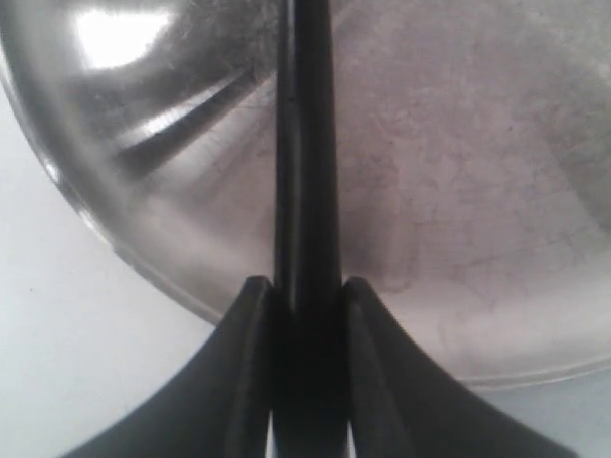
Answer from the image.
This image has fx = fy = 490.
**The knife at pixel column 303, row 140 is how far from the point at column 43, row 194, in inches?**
3.4in.

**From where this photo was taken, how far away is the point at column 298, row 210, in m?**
0.125m.

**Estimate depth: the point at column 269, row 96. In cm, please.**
14.7cm.

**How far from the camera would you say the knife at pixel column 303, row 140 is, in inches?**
5.0in.

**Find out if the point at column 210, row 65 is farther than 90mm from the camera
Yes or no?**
Yes.

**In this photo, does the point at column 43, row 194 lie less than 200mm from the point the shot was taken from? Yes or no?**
Yes.

